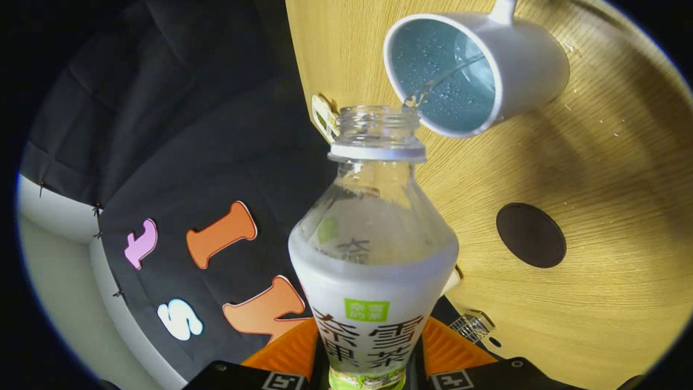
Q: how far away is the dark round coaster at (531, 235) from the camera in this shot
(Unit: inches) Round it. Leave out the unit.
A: 10
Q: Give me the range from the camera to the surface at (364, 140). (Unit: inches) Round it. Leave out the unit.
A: 3
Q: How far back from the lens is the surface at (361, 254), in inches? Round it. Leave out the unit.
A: 3
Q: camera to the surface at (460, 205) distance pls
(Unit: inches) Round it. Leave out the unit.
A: 14
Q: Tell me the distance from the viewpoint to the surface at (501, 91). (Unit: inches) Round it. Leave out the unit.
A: 3
